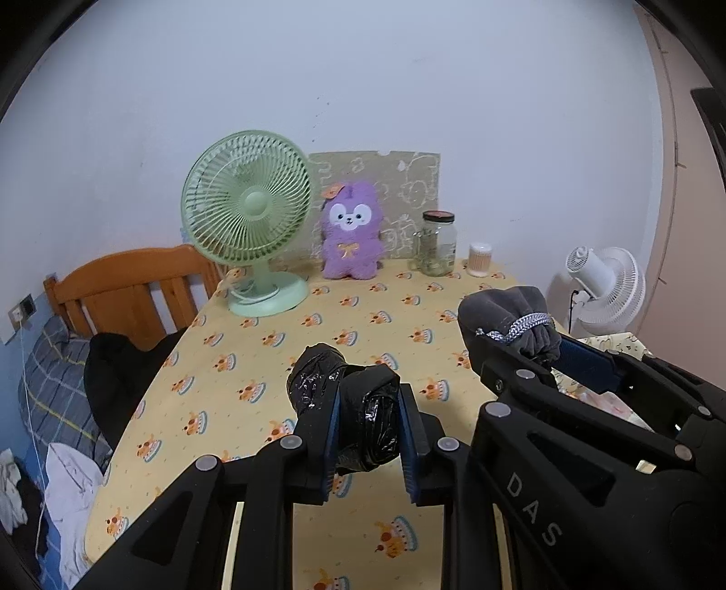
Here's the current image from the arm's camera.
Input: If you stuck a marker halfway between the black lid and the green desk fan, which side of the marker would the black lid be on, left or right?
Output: right
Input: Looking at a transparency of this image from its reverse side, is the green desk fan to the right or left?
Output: right
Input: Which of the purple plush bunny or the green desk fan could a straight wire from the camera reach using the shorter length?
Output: the green desk fan
